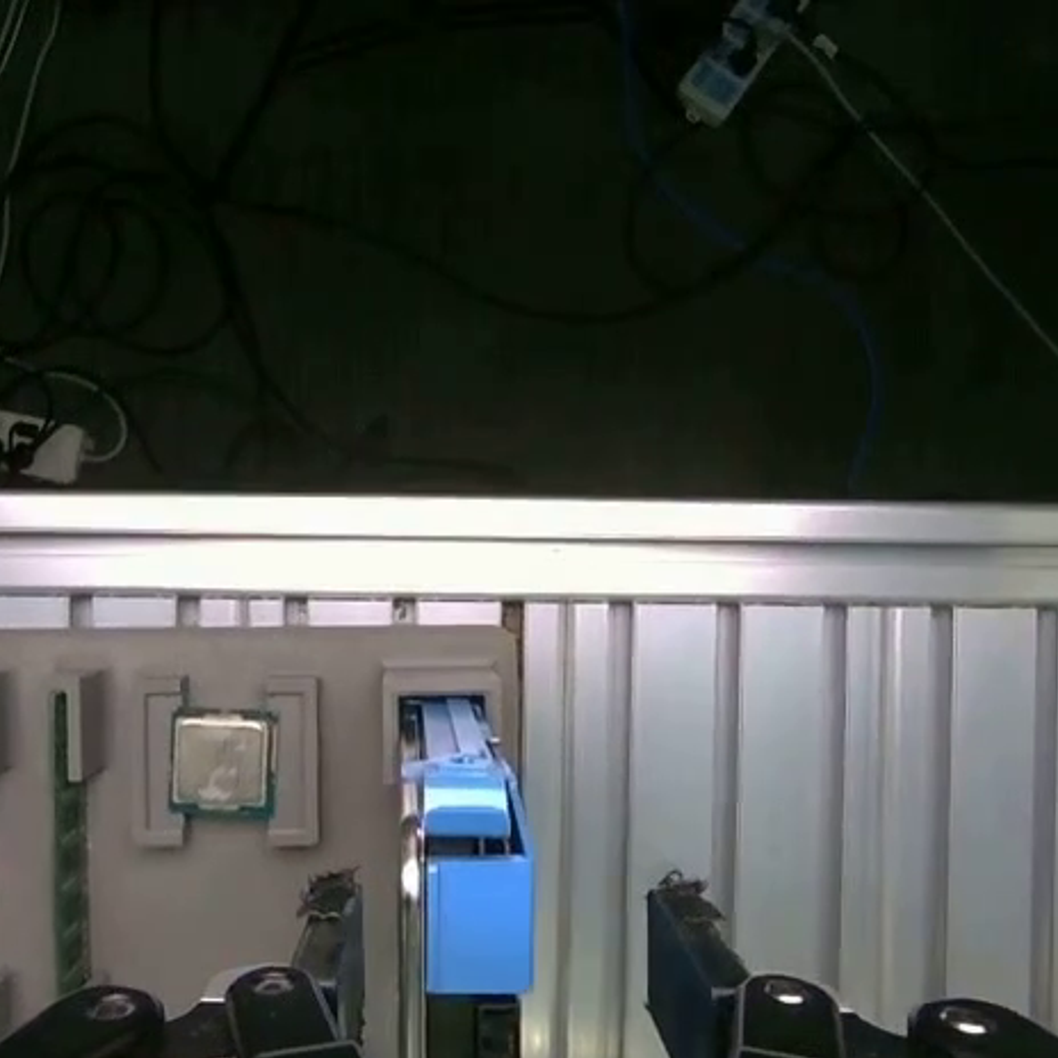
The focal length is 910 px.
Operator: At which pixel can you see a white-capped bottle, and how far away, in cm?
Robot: I don't see a white-capped bottle.
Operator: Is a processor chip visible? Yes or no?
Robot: yes
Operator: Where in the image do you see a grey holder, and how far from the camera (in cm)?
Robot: <126, 915>, 32.2 cm
